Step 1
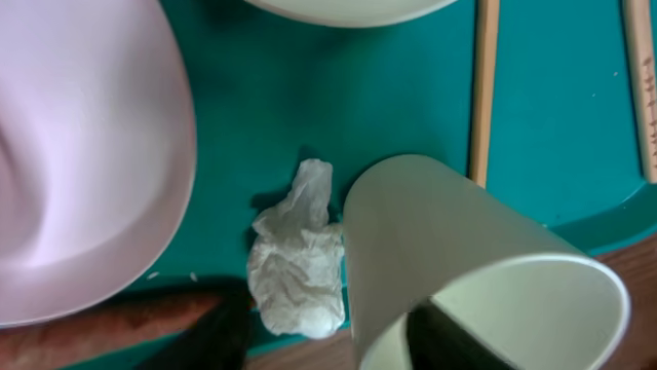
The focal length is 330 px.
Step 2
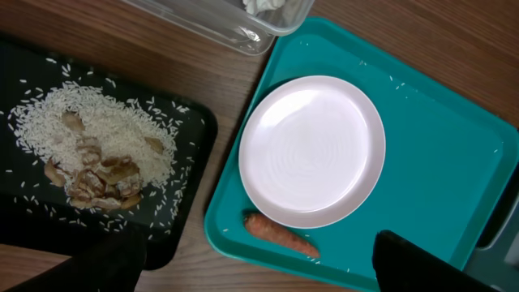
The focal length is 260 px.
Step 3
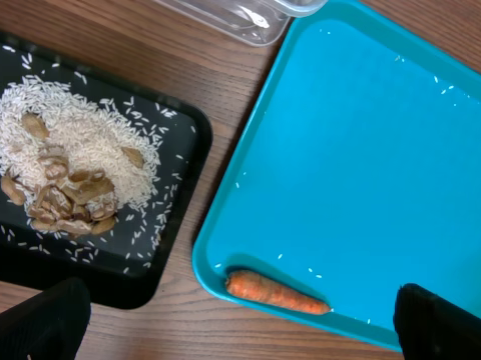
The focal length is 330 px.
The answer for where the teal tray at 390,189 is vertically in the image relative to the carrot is up.
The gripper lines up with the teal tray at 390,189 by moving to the right.
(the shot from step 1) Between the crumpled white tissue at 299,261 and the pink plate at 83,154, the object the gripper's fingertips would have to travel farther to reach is the pink plate.
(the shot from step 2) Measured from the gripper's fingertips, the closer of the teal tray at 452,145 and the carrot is the carrot.
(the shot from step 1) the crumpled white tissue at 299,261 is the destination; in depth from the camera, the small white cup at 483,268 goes farther
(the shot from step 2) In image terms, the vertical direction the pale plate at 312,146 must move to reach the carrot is down.
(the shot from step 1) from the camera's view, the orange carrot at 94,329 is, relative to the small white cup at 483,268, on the left.
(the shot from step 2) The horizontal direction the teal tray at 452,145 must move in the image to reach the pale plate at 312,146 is left.
